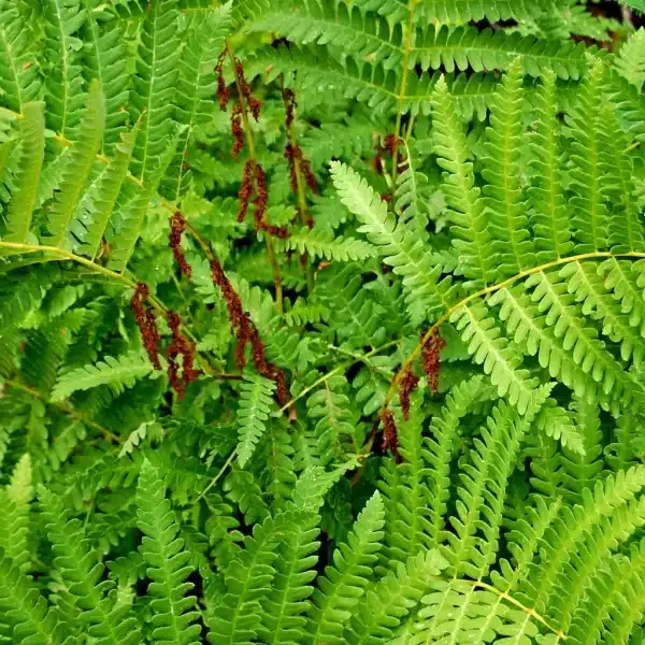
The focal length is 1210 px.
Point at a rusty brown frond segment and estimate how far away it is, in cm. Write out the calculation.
Location: (247, 334)
Endpoints: (211, 260), (284, 403)
Apparent span = √((284 − 211)² + (403 − 260)²) = 161 px
Real span ≈ 6.9 cm
Distance from the camera = focal length × real span ÷ apparent span = 1210 × 6.9 ÷ 161 = 51.9 cm
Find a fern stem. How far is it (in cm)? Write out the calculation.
Location: (254, 159)
Endpoints: (228, 41), (282, 312)
Apparent span = √((282 − 228)² + (312 − 41)²) = 276 px
Real span ≈ 13.1 cm
Distance from the camera = focal length × real span ÷ apparent span = 1210 × 13.1 ÷ 276 = 57.4 cm
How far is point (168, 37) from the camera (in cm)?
49.5
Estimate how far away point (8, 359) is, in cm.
57.3
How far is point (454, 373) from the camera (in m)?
0.537
